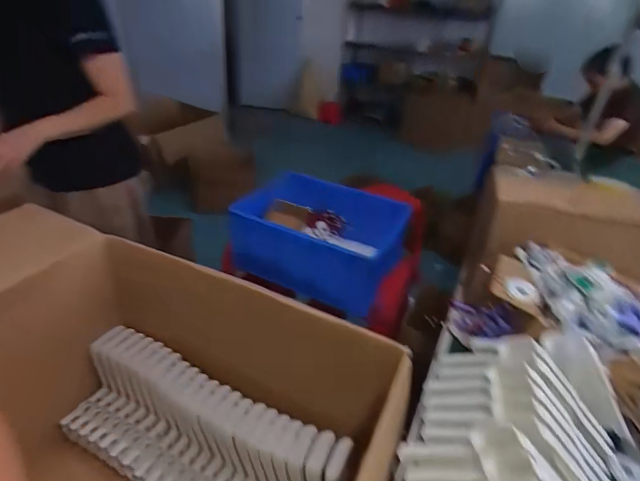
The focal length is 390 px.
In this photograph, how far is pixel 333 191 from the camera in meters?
1.45

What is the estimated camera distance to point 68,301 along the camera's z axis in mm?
721

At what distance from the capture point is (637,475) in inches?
23.08

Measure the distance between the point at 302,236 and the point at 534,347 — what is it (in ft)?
2.61

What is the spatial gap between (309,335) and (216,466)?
1.218 feet

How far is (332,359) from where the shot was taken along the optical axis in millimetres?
806

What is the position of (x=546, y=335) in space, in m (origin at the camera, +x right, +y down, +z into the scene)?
(0.353, 0.148, 0.613)

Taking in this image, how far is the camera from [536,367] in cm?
58.0

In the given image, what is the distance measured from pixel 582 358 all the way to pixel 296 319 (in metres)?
0.47

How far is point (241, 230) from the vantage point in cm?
143.3

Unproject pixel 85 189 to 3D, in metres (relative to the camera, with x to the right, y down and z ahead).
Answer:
(-0.641, -0.141, 1.075)

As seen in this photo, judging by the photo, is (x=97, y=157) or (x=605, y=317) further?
(x=97, y=157)

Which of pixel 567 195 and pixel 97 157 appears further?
pixel 97 157

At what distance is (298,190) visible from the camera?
1.50m

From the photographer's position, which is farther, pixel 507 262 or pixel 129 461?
pixel 129 461

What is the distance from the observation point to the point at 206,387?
0.86m

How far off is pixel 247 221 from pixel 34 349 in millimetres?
756

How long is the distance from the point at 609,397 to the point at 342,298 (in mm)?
866

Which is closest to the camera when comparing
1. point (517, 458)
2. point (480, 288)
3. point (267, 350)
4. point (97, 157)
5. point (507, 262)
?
point (517, 458)

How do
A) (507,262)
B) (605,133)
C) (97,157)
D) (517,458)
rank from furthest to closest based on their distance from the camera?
(605,133) → (97,157) → (507,262) → (517,458)

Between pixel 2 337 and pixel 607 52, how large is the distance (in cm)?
248.5

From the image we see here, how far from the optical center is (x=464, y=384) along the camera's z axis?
24.51 inches

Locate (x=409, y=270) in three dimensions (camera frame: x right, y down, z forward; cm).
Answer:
(43.3, 14.3, 190.3)
